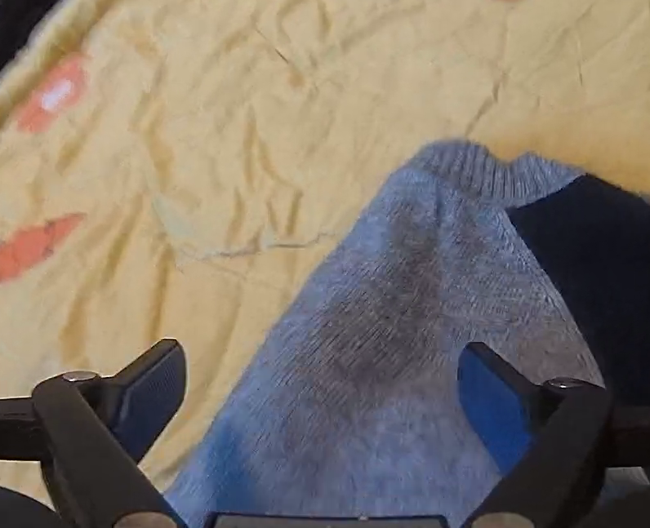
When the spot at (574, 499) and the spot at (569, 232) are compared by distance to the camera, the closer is the spot at (574, 499).
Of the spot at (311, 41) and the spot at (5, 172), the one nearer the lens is the spot at (311, 41).
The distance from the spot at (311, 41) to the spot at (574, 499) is 36 centimeters.
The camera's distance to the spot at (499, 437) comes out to 10 centimeters.
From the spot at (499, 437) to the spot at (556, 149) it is 19 centimeters.
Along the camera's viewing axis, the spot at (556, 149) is 25 centimeters out.
